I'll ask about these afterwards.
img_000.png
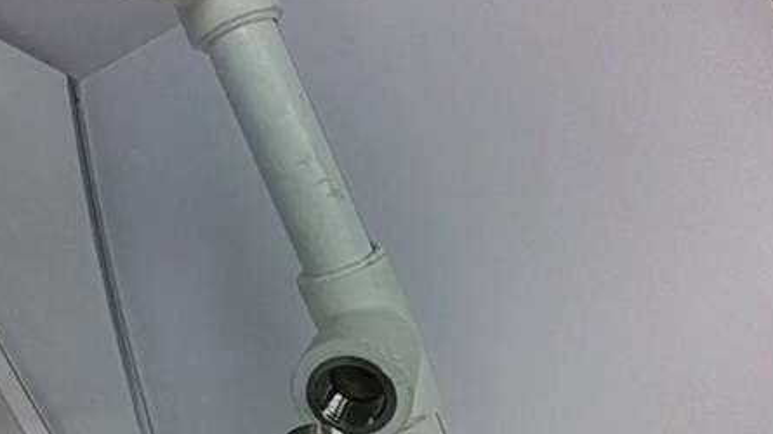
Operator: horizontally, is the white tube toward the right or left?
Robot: left
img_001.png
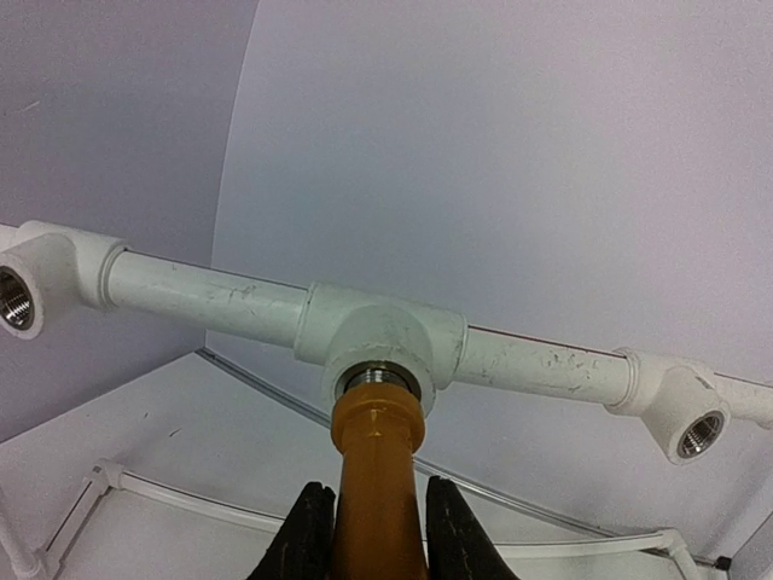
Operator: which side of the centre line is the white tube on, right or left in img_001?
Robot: left
